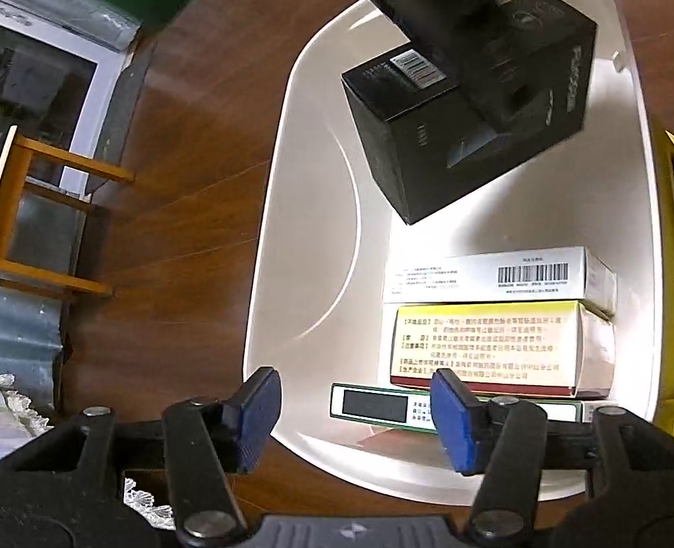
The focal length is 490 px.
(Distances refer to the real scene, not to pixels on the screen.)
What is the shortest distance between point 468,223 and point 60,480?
30.9 centimetres

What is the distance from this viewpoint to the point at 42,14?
1563 mm

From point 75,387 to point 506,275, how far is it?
60.15 inches

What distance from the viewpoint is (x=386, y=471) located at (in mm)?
212

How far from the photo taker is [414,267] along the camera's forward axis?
26.7 centimetres

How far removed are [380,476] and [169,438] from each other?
147 millimetres

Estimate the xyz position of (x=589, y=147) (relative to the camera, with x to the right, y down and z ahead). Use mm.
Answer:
(160, -80, 277)

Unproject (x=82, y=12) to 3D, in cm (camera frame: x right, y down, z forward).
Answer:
(-106.1, -105.8, 161.5)

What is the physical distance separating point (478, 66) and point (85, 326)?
1547 mm

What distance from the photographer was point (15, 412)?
1.098 m

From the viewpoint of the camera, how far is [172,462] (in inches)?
3.04

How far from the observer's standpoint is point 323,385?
1.010ft

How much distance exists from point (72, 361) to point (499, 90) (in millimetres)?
1647

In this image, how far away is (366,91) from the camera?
0.193 metres

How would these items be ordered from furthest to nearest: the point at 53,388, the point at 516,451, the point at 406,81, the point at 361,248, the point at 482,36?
the point at 53,388 > the point at 361,248 > the point at 406,81 > the point at 482,36 > the point at 516,451

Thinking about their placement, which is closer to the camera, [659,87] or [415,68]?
[415,68]

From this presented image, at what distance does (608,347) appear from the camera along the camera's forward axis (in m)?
0.224

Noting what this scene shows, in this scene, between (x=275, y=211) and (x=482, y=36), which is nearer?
(x=482, y=36)

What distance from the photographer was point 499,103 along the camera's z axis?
133 mm

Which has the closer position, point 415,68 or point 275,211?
point 415,68

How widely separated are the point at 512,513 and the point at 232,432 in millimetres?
65

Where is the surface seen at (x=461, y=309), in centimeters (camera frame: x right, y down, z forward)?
(6.1, 1.8, 23.9)

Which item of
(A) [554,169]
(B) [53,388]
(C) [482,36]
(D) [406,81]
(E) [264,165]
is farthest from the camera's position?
(B) [53,388]
